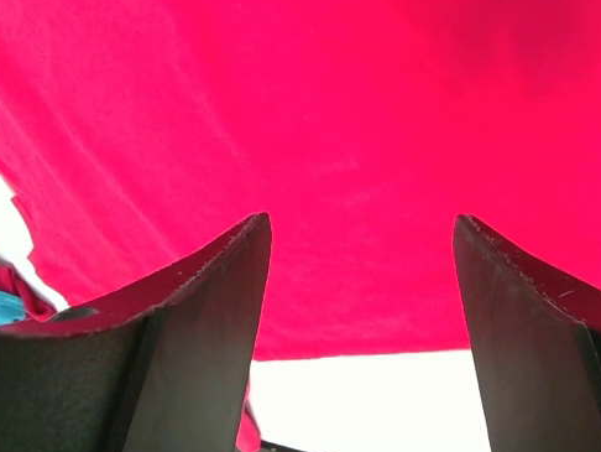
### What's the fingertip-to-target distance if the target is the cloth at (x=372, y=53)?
Approximately 9.3 centimeters.

